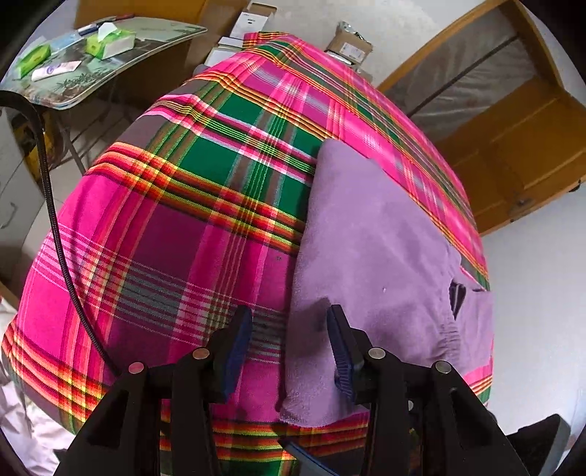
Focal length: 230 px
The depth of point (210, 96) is 165 mm.
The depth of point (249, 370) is 116 mm.
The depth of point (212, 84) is 169 mm.
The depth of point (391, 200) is 198 mm.
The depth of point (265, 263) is 146 mm.
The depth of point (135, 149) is 117 mm.
